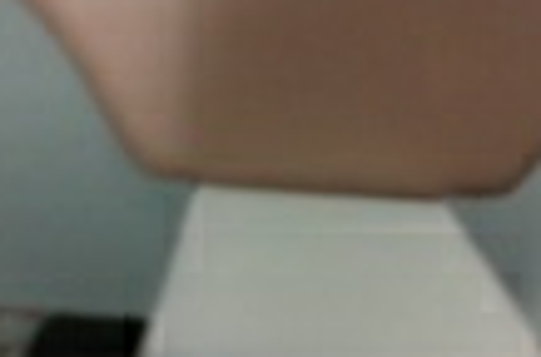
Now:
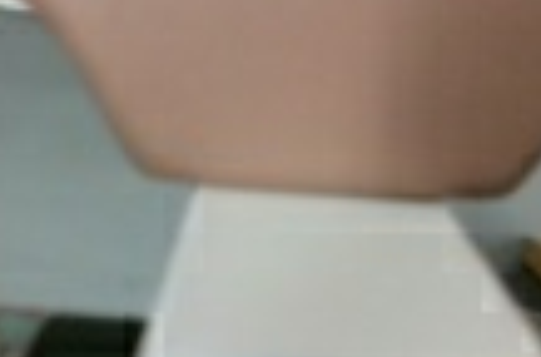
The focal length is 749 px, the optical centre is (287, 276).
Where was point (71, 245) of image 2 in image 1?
out of view
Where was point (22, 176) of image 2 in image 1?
out of view
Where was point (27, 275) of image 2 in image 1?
out of view
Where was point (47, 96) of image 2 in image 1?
out of view
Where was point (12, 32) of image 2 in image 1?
out of view
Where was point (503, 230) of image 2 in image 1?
out of view
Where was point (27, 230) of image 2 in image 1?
out of view
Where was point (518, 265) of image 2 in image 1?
out of view
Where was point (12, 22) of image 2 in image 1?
out of view
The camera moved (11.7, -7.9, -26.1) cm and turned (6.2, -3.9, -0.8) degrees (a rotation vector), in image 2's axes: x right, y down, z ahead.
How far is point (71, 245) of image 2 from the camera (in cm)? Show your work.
Match in image 1: out of view, so can't triangulate
Estimated depth ≈ 36.0 cm
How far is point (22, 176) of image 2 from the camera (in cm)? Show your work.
Match in image 1: out of view, so can't triangulate
Estimated depth ≈ 35.1 cm
